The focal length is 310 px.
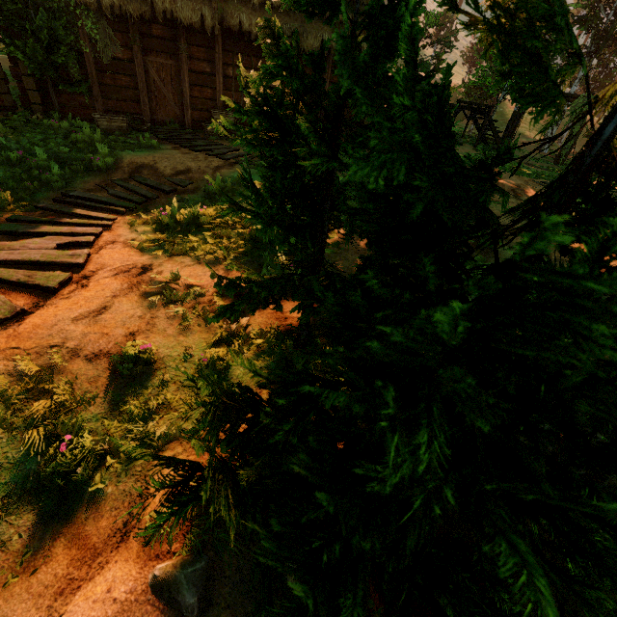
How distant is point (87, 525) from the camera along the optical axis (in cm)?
246

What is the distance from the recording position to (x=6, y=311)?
3547 millimetres

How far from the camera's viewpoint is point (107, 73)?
10.2 meters

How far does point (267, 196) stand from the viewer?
94.7 inches

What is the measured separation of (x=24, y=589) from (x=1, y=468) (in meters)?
0.98

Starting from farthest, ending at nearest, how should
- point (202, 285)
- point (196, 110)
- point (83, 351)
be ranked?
1. point (196, 110)
2. point (202, 285)
3. point (83, 351)

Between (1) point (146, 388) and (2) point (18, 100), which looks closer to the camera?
(1) point (146, 388)

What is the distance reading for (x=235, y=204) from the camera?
2318 mm

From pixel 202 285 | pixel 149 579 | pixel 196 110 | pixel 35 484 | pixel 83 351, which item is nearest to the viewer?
pixel 149 579

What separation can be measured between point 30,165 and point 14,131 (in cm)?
230

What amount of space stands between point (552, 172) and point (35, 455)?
69.5ft

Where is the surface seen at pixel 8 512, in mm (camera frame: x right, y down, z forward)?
(-2415, 1639, 2480)

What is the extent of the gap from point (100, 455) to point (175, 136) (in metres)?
10.4

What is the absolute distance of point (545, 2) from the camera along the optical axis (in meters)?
0.69

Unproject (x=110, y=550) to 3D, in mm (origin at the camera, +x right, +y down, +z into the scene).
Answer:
(-1485, 1817, 2312)

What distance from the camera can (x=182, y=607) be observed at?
6.57 feet

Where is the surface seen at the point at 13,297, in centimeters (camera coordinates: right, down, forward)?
(-366, -14, 384)

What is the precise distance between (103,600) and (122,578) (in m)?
0.13

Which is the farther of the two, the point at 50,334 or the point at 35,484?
the point at 50,334

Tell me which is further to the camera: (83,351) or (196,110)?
(196,110)

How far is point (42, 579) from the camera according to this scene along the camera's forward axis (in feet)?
7.23

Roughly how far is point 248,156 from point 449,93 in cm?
936

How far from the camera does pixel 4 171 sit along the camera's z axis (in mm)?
6613
